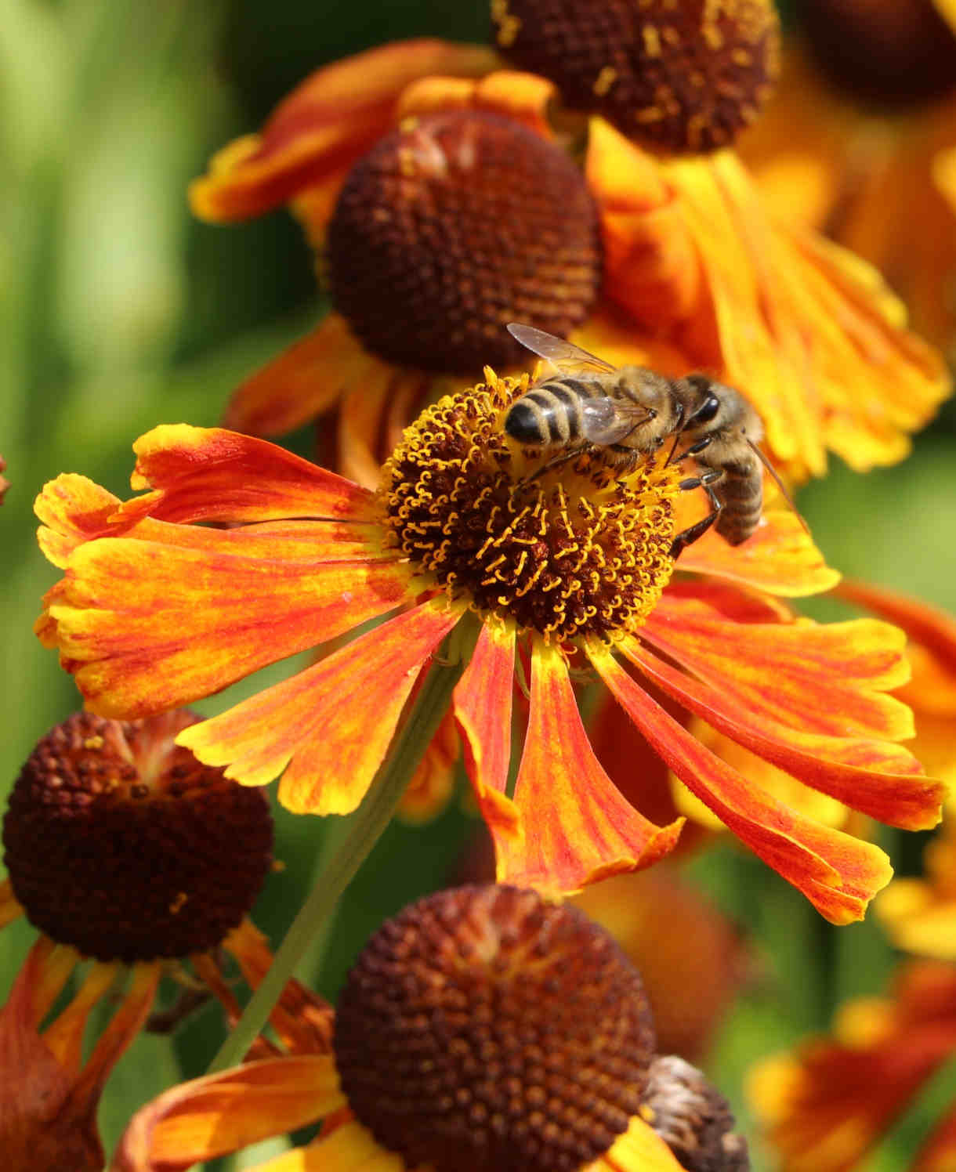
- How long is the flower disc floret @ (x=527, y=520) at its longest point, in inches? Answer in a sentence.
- The longest visible dimension of the flower disc floret @ (x=527, y=520) is 0.7 in.
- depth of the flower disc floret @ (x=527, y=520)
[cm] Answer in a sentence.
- In this image, the depth of the flower disc floret @ (x=527, y=520) is roughly 19.0 cm.
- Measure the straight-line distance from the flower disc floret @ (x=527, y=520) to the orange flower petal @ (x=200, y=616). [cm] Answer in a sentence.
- A straight line from the flower disc floret @ (x=527, y=520) to the orange flower petal @ (x=200, y=616) would be 2.4 cm long.
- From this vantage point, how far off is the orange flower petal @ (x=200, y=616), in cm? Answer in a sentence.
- Looking through the camera, the orange flower petal @ (x=200, y=616) is about 17.8 cm away.
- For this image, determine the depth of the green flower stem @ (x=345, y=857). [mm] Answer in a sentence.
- The distance from the camera to the green flower stem @ (x=345, y=857) is 172 mm.
